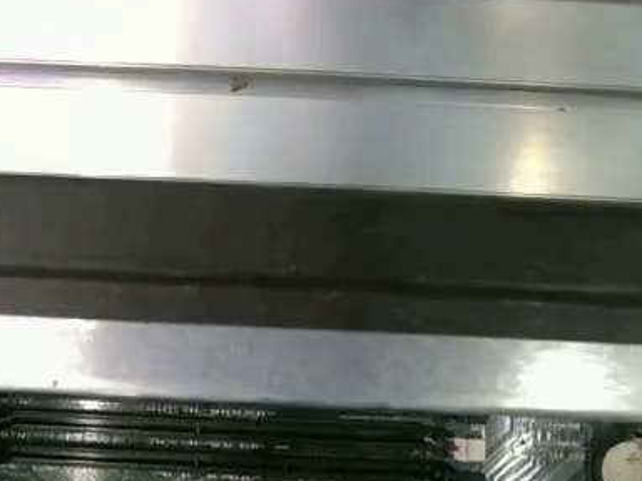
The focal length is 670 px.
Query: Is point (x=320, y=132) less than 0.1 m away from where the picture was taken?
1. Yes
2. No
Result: 2
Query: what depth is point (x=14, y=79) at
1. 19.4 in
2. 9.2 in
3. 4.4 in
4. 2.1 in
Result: 2
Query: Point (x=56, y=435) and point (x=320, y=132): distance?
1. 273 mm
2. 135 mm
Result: 2
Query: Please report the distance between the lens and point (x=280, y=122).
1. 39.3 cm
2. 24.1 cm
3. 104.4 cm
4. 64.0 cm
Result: 2
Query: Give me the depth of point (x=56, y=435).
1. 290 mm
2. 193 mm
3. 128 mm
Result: 2
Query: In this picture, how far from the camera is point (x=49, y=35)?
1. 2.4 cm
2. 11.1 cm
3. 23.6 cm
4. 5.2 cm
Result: 3
